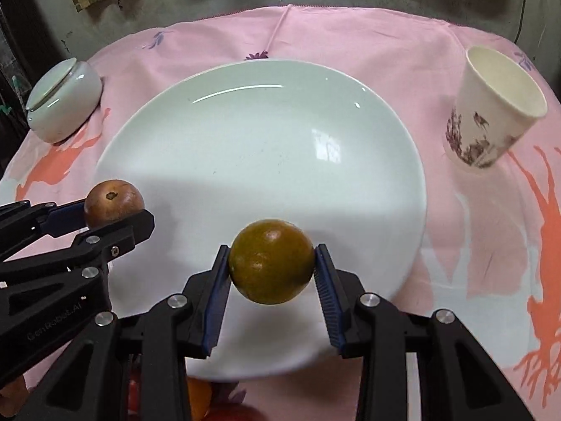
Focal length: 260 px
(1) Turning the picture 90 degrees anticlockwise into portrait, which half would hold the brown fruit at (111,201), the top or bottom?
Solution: Bottom.
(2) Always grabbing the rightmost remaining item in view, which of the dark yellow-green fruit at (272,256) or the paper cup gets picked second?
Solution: The dark yellow-green fruit.
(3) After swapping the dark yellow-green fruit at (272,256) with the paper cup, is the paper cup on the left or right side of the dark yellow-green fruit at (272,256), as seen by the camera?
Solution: Left.
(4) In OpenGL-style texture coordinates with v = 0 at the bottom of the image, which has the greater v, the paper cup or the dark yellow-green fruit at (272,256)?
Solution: The paper cup.
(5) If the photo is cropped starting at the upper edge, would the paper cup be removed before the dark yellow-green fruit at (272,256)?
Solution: Yes.
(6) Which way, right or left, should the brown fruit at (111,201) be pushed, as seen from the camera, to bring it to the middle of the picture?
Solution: Right.
